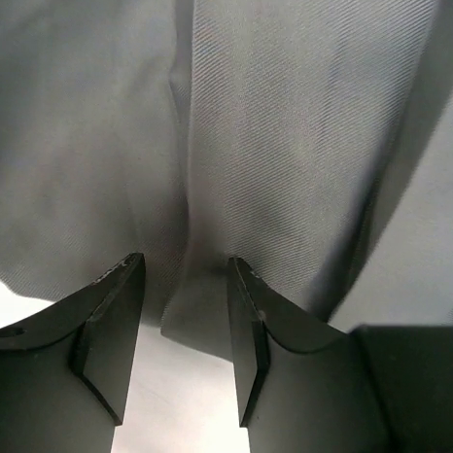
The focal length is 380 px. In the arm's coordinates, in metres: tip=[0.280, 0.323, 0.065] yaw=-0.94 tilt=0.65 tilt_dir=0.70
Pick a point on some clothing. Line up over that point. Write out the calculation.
Clothing: pixel (278, 132)
Going straight down, the gripper lands at: (186, 259)
Gap right in the picture: about 0.033 m
Gap up in the picture: about 0.052 m
Picture right, in the arm's axes = (cos(yaw), sin(yaw)) = (cos(-0.94), sin(-0.94)) = (0.590, -0.808)
Picture up, in the arm's axes = (-sin(yaw), cos(yaw)) = (0.808, 0.590)
Move = gap right * picture right + gap up * picture up = 0.033 * (0.590, -0.808) + 0.052 * (0.808, 0.590) = (0.061, 0.004) m
Target = tip + move = (0.280, 0.323) + (0.061, 0.004) = (0.341, 0.327) m
Distance to move = sqrt(0.061^2 + 0.004^2) = 0.061 m
Lined up already (within 0.02 m)? 0.061 >= 0.02, so no
